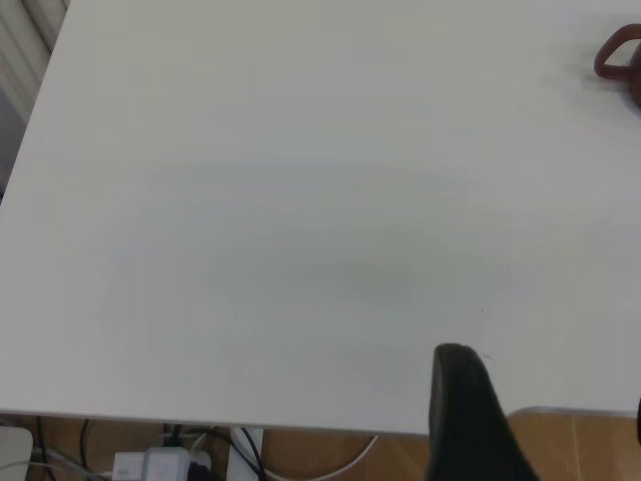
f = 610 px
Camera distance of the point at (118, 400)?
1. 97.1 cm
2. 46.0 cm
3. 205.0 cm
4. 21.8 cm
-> 2. 46.0 cm
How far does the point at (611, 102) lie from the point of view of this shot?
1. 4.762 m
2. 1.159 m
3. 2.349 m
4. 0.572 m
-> 4. 0.572 m
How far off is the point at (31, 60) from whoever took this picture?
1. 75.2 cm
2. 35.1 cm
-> 1. 75.2 cm
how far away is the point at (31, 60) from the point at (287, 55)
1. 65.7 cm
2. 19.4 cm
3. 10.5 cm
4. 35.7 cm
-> 4. 35.7 cm
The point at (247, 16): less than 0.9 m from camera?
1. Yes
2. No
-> 1. Yes
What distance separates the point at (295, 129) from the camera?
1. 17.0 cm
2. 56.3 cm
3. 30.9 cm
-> 2. 56.3 cm
